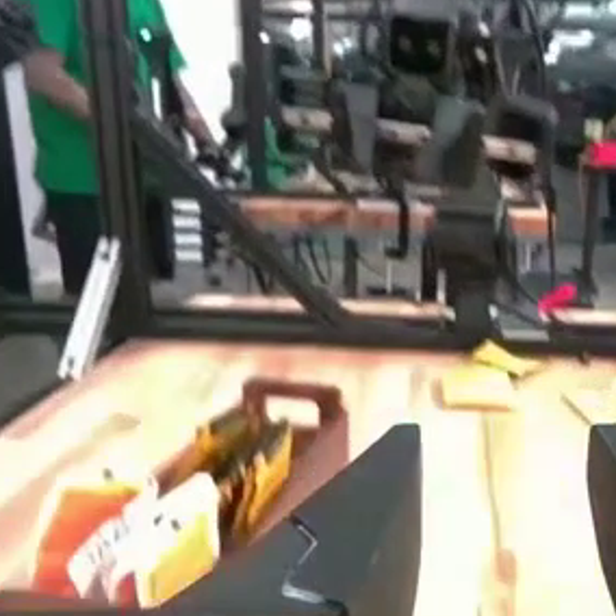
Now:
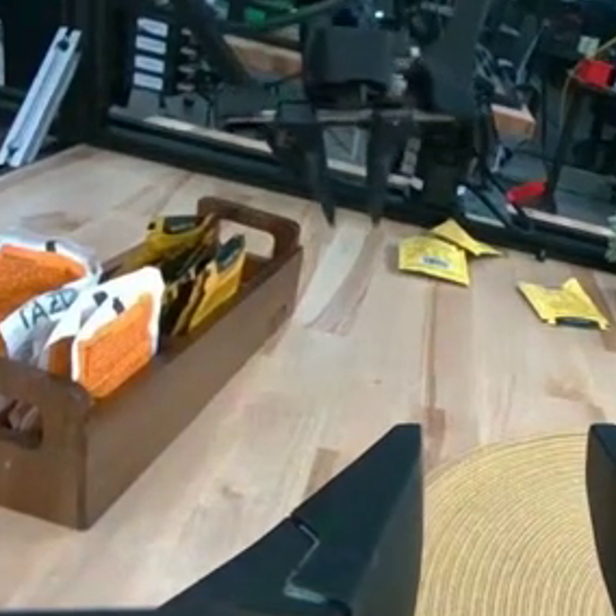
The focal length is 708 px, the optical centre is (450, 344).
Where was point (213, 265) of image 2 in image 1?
[261, 457]
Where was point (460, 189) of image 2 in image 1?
[492, 310]
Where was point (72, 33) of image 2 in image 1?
[111, 243]
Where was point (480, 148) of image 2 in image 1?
[505, 264]
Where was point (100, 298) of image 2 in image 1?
[158, 520]
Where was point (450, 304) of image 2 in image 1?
[501, 432]
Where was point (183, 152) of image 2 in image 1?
[225, 329]
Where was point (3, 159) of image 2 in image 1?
[64, 373]
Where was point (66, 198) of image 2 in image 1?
[125, 397]
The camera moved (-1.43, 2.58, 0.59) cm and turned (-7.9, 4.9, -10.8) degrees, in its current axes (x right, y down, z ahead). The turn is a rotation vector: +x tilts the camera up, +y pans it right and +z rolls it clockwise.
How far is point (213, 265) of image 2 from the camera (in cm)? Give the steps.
Same point in image 1: (261, 457)
Lens distortion: small
With the camera's turn undone = (261, 457) rotated by (7.9, -4.9, 10.8) degrees = (188, 317)
Disparity in y = 317 - 265 = 52 px
Pixels from centre = 317 - 344 = -27 px
Depth = (focal length × move down - pixels from centre × move ahead) / disparity = (708 × 2.58 - (-27) × 0.59) / 52 = (1826.64 - (-15.93)) / 52 = 1842.57 / 52 = 35.4 cm
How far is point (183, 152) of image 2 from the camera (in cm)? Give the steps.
Same point in image 1: (225, 329)
Lens distortion: small
With the camera's turn undone = (225, 329) rotated by (7.9, -4.9, 10.8) degrees = (169, 179)
Disparity in y = 179 - 152 = 27 px
Pixels from centre = 179 - 344 = -165 px
Depth = (focal length × move down - pixels from centre × move ahead) / disparity = (708 × 2.58 - (-165) × 0.59) / 27 = (1826.64 - (-97.35)) / 27 = 1923.99 / 27 = 71.3 cm
